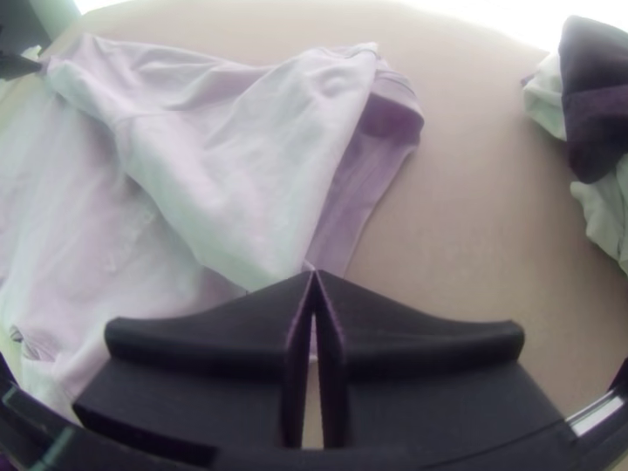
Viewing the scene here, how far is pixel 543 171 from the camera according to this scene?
190mm

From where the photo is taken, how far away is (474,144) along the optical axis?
0.667 feet

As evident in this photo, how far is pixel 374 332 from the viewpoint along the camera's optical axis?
1.90 inches

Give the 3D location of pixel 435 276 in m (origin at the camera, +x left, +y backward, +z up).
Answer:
(-0.073, -0.171, -0.027)

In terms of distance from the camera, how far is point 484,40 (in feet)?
0.846

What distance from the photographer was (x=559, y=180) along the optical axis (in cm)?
18.6

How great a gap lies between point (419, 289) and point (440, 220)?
0.160ft

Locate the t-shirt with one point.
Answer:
(228, 174)

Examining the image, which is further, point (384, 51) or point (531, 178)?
point (384, 51)

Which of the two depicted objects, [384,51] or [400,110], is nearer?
[400,110]

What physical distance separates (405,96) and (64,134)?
0.362 m

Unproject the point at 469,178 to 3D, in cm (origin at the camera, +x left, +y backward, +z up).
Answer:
(-11.3, -19.3, 3.9)

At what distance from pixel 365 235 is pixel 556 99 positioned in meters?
0.204

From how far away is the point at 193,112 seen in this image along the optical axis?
8.09 inches

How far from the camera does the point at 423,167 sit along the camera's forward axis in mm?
199

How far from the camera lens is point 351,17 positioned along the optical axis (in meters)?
0.280

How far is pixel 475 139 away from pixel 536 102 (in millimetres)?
79

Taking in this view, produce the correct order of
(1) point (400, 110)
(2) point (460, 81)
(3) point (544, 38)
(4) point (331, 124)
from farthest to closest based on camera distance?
(3) point (544, 38)
(2) point (460, 81)
(1) point (400, 110)
(4) point (331, 124)
